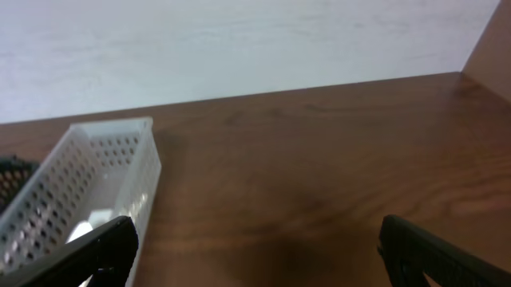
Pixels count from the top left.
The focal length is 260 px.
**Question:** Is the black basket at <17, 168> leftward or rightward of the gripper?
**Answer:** Going by the photo, left.

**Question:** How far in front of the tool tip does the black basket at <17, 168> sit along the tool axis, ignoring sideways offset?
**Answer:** Approx. 21.2 cm.

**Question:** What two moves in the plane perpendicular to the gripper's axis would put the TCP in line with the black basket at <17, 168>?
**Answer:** Go 30.5 cm to the left and 9.6 cm down.

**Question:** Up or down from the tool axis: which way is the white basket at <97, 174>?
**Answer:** It's down in the gripper's frame.

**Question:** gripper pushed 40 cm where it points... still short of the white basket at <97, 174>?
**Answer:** no

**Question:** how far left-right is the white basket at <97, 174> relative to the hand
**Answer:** Maybe 25.2 cm to the left.

